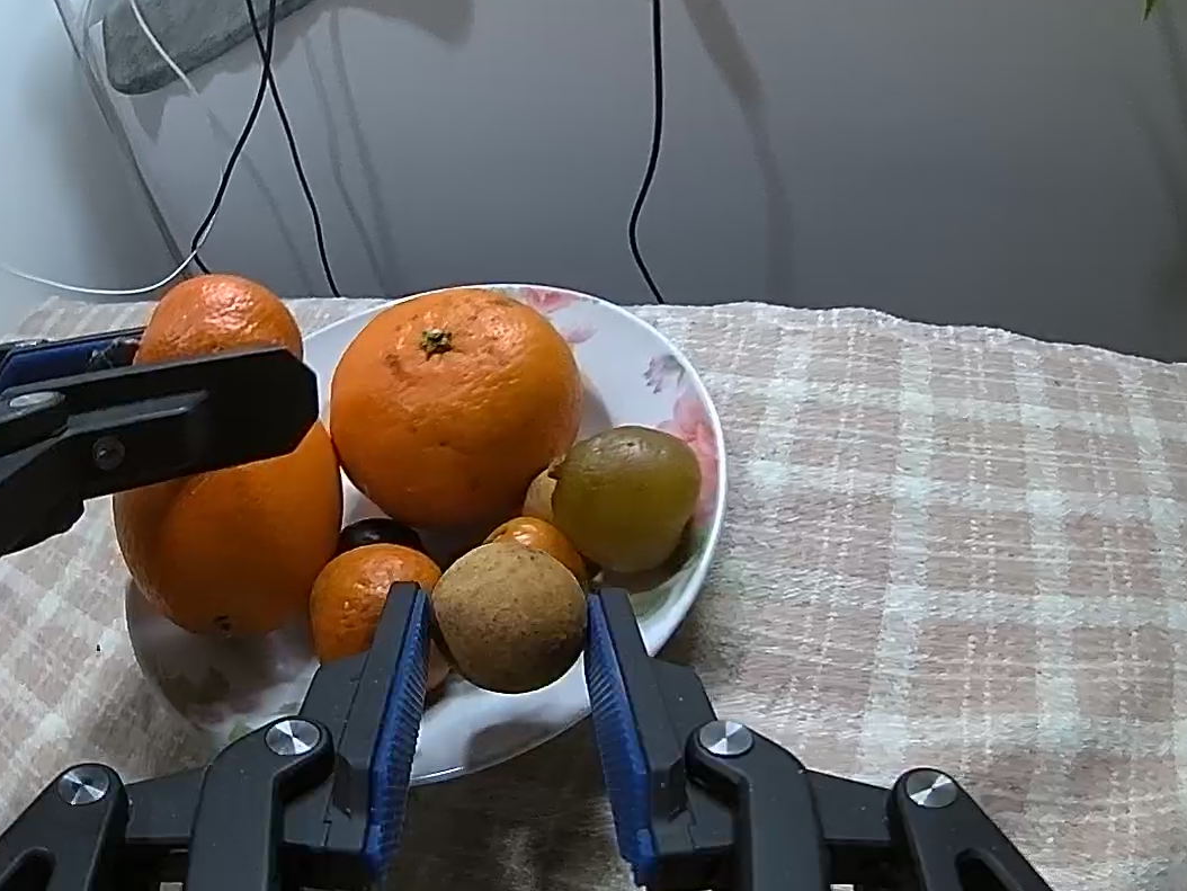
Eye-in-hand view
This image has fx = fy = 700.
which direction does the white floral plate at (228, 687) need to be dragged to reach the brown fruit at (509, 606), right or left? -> Right
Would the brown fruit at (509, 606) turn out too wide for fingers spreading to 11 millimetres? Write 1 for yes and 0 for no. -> 1
